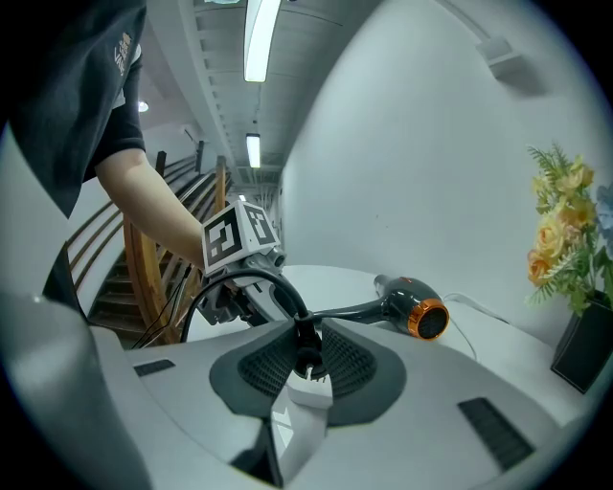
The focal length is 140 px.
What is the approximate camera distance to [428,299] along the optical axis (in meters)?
0.156

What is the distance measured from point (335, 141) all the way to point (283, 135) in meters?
2.341

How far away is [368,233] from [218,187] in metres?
3.065

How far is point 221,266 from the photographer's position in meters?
0.133

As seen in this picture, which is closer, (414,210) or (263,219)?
(263,219)

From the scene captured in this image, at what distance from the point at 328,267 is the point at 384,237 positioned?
27.3cm

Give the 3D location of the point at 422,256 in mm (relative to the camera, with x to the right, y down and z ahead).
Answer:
(345, 31, 371)

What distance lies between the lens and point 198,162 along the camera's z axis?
365.6 centimetres

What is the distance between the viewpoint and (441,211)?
1.014 ft

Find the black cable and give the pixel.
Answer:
(257, 273)

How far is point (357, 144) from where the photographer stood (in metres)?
0.634

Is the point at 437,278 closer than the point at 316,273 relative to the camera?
Yes

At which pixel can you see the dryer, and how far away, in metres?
(414, 315), 0.157 metres

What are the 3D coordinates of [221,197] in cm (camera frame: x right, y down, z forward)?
(-174.7, -96.9, 257.8)

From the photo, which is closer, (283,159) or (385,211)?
(385,211)

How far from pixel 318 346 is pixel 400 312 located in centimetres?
15.1

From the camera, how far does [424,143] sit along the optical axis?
315mm

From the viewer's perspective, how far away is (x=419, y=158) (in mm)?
348

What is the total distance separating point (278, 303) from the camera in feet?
0.497
